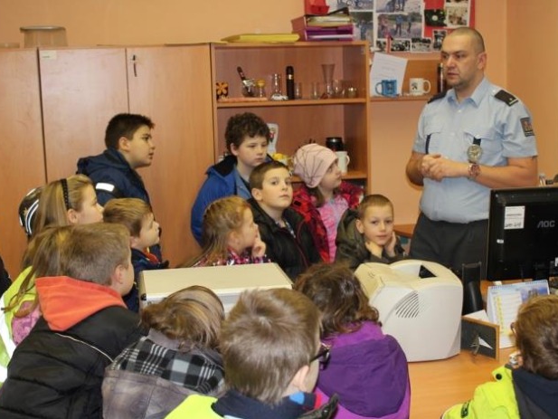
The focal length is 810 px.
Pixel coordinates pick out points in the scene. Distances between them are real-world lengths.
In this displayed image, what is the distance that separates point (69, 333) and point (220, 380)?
482mm

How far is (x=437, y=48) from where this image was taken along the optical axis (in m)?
5.54

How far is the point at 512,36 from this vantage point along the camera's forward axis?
5.61 meters

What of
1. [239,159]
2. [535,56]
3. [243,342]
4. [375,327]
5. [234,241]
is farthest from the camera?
[535,56]

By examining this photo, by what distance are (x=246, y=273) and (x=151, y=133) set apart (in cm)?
254

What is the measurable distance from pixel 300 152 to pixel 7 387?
2.58 meters

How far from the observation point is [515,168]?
3735mm

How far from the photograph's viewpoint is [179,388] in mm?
1866

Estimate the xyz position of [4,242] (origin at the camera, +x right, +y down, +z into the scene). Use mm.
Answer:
(-1611, 191, 4774)

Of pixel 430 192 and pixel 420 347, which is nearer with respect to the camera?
pixel 420 347

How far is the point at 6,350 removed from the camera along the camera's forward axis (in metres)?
2.57

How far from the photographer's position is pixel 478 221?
150 inches

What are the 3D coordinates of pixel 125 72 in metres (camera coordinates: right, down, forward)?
(-0.91, -0.80, 4.78)

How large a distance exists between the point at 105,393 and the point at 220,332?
34cm

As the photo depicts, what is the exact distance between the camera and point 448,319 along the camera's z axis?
2.63 metres

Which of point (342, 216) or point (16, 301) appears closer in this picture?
point (16, 301)

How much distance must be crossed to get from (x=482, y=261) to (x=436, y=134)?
658mm

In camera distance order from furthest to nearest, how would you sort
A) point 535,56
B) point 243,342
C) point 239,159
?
1. point 535,56
2. point 239,159
3. point 243,342

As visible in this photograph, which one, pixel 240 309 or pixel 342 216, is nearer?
pixel 240 309

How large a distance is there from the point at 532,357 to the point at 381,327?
519 millimetres

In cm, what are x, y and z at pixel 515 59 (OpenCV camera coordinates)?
(163, -103, 558)

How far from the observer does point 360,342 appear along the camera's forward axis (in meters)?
2.18

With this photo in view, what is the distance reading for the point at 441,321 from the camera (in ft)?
8.60
